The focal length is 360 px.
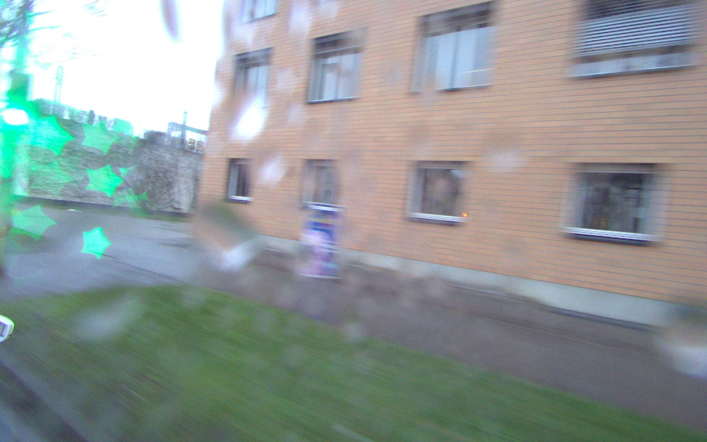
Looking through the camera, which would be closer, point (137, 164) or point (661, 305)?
point (661, 305)

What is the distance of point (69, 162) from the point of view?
25460 mm

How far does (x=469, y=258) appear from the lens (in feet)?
28.8

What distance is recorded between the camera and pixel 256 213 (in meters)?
12.7

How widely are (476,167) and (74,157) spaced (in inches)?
1122

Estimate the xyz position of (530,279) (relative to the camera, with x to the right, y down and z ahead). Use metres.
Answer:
(3.89, 1.03, 8.07)

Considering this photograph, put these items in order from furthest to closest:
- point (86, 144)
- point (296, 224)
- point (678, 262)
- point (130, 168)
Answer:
point (130, 168)
point (86, 144)
point (296, 224)
point (678, 262)

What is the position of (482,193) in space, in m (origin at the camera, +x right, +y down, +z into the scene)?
(3.05, -0.87, 8.71)

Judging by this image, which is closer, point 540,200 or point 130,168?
point 540,200

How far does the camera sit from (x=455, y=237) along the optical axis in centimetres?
900

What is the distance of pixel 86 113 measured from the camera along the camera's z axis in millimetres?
26461

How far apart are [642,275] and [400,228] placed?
5.23 m

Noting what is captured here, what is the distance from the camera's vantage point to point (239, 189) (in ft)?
46.7

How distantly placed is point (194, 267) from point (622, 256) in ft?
28.8

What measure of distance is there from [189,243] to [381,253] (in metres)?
6.36

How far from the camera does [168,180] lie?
31.6 metres

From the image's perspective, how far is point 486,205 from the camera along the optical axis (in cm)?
864

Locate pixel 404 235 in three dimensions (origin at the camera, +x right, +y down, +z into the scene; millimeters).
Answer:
(1305, 114, 9712)

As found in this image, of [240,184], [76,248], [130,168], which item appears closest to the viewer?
[76,248]

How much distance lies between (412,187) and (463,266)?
2440 millimetres

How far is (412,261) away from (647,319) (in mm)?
4935

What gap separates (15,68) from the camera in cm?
551

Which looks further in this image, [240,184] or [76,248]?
[240,184]
